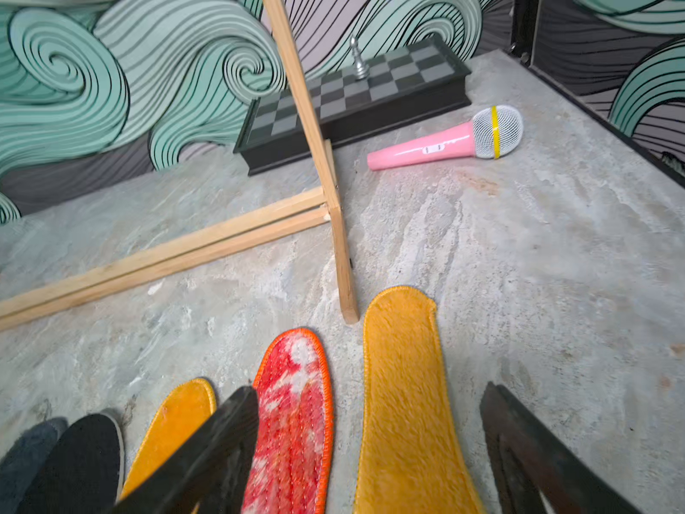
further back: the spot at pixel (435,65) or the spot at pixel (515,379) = the spot at pixel (435,65)
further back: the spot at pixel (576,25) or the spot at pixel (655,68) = the spot at pixel (576,25)
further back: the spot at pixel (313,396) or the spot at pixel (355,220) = the spot at pixel (355,220)
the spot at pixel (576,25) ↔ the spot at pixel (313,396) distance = 50.4 cm
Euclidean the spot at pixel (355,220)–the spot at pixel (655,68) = 33.8 cm
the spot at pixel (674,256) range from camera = 20.4 cm
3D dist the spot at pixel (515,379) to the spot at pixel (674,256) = 16.2 cm
